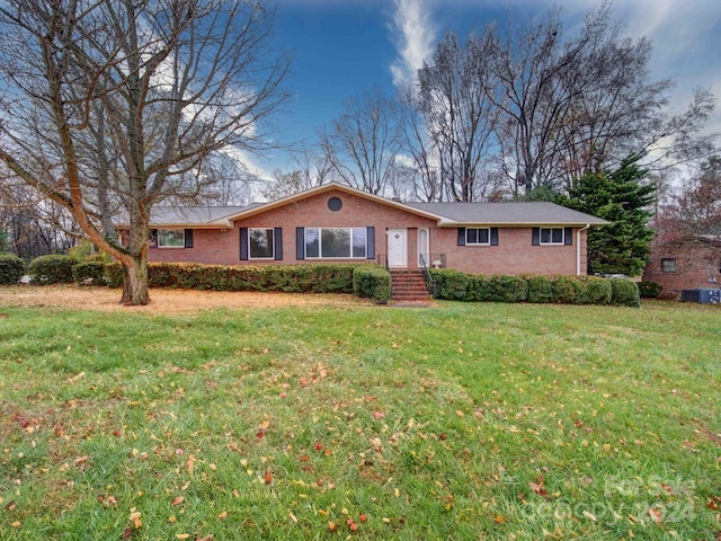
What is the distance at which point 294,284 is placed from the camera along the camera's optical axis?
12.7 meters

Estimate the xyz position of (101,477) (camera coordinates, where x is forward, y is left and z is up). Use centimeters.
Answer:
(242, 185, -148)

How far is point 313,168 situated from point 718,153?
28126mm

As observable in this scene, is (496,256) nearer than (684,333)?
No

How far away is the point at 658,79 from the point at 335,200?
955 inches

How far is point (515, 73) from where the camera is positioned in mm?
26688

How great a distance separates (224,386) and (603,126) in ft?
101

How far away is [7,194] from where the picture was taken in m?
6.45

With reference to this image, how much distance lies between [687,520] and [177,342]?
6.08 m

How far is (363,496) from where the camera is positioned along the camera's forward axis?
2.31m

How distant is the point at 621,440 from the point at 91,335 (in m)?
7.20

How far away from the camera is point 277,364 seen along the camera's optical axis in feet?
15.7

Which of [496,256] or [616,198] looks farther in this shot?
[616,198]

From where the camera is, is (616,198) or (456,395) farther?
(616,198)

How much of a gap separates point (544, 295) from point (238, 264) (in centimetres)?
1294

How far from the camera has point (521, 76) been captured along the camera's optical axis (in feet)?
87.9

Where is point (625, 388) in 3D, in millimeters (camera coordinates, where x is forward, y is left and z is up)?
(4395, -3446, -1529)

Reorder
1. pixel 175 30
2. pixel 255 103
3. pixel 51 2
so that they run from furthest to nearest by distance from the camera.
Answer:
pixel 255 103, pixel 175 30, pixel 51 2

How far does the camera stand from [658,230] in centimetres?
1791

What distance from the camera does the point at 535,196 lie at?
23.3 meters

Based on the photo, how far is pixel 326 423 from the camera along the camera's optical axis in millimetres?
3244

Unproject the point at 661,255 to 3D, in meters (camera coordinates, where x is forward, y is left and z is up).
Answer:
(20.34, -18.12, 0.91)

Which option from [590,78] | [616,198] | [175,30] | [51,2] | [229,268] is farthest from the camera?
[590,78]
